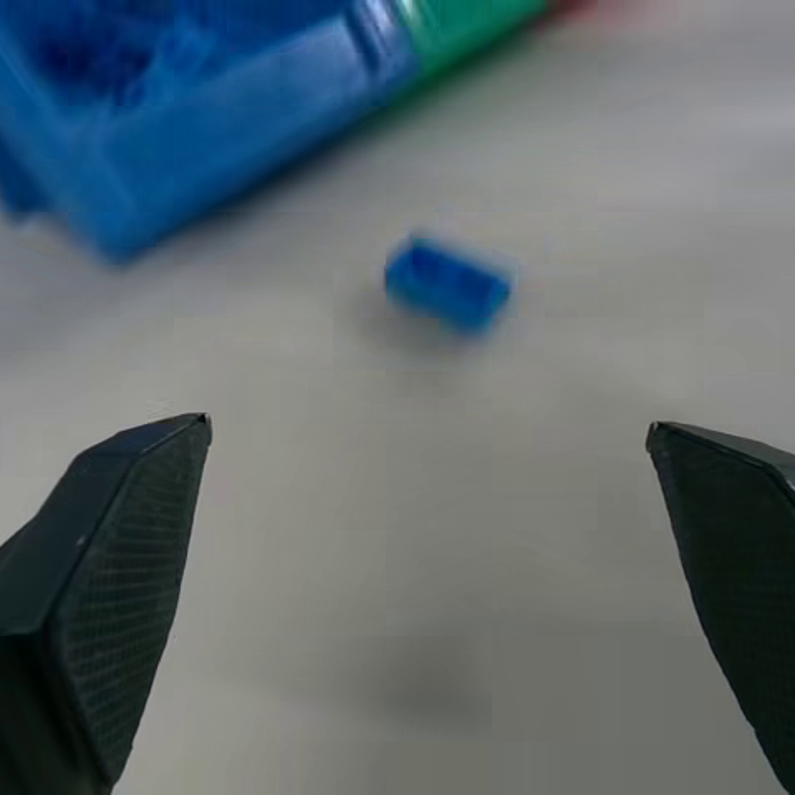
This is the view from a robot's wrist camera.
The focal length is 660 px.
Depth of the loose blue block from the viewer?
16.6 centimeters
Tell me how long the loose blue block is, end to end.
3.2 centimeters
